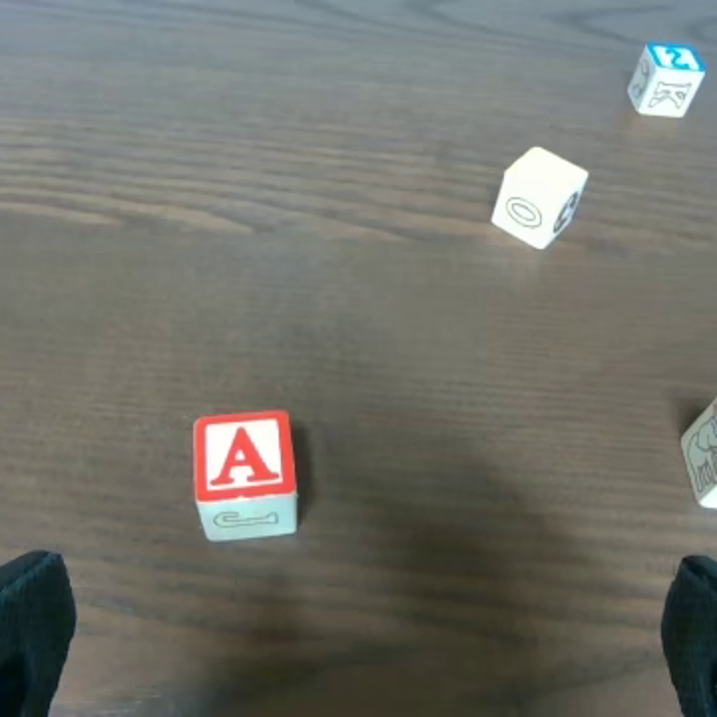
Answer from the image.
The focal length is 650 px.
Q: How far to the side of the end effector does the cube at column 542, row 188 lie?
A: Right by 3.2 inches.
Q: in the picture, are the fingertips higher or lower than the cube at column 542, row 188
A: Lower.
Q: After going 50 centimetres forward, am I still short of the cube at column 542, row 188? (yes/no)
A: No.
